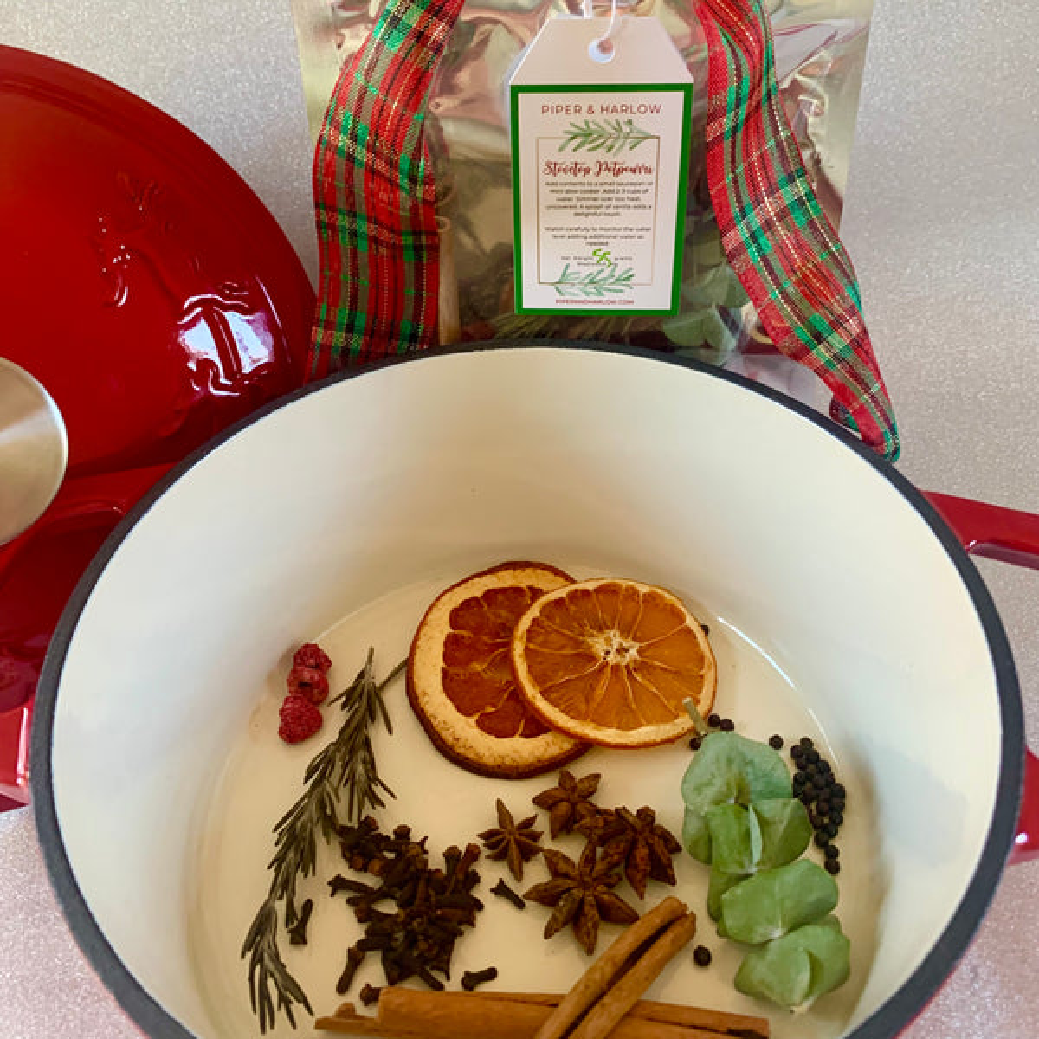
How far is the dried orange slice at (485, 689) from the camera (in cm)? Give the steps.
Edges: (506, 562), (506, 779)
Actual size ≈ 6.8 cm
Size in the image = 779 - 562 = 217 px
Focal length ≈ 1110 px
Depth = focal length * actual size / size in the image = 1110 * 6.8 / 217 = 34.8 cm
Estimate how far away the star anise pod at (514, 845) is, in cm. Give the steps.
Edges: (536, 815), (508, 869)
Actual size ≈ 1.7 cm
Size in the image = sqrt((536 - 508)^2 + (869 - 815)^2) = 61 px
Depth = focal length * actual size / size in the image = 1110 * 1.7 / 61 = 30.9 cm
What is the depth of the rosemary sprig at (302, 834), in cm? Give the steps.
Edges: (401, 663), (264, 1033)
Actual size ≈ 11.5 cm
Size in the image = sqrt((401 - 264)^2 + (1033 - 663)^2) = 395 px
Depth = focal length * actual size / size in the image = 1110 * 11.5 / 395 = 32.3 cm
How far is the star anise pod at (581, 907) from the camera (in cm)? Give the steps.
Edges: (542, 850), (594, 952)
Actual size ≈ 3.1 cm
Size in the image = sqrt((594 - 542)^2 + (952 - 850)^2) = 114 px
Depth = focal length * actual size / size in the image = 1110 * 3.1 / 114 = 30.2 cm
